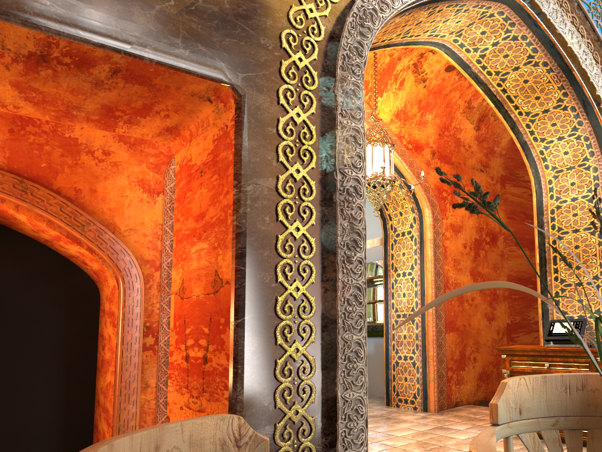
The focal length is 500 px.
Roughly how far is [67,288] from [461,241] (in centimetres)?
553

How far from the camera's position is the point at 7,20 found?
99.5 inches

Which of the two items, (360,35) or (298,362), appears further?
(360,35)

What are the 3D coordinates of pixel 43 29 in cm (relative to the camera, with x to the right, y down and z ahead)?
(-109, -84, 258)

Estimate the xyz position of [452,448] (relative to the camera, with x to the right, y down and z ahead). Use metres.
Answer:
(1.65, 2.43, 5.13)

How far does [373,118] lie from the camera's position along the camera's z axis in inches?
253

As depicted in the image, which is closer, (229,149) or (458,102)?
(229,149)

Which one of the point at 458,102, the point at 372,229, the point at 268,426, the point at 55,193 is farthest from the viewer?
the point at 372,229

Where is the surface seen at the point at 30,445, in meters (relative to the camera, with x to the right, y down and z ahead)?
(-2.64, 2.25, 5.74)

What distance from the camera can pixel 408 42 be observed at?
16.9ft

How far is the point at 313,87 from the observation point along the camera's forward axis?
320 cm

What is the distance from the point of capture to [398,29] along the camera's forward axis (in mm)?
4547

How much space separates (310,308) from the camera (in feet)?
9.68

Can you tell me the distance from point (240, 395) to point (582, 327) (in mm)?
4215

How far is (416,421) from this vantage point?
6697 millimetres

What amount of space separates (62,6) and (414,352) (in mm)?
6562

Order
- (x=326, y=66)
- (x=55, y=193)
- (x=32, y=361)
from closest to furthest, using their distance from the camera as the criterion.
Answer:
(x=326, y=66) → (x=55, y=193) → (x=32, y=361)

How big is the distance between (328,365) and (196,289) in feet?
3.13

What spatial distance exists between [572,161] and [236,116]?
4.38 m

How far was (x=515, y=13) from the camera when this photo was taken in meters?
4.72

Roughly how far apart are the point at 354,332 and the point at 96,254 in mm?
3483

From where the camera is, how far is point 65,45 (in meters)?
2.68

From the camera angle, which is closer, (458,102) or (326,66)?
(326,66)
